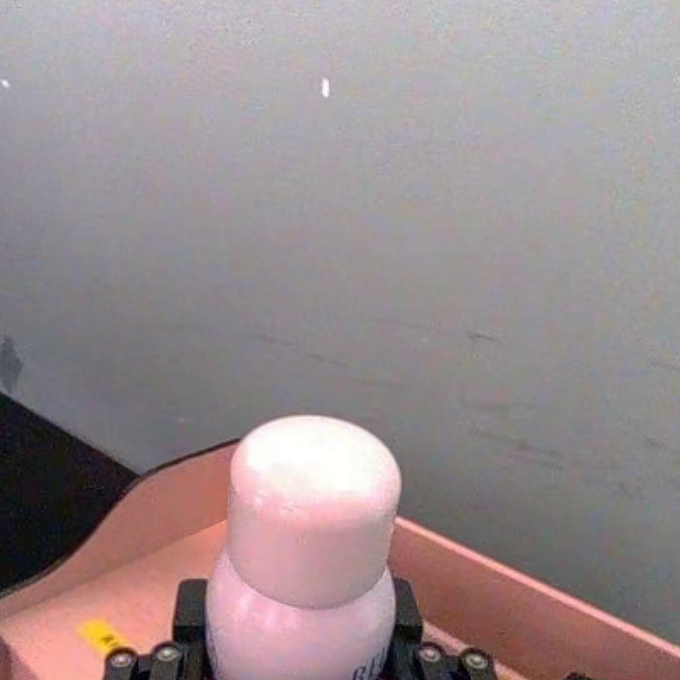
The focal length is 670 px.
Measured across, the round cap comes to 31mm.
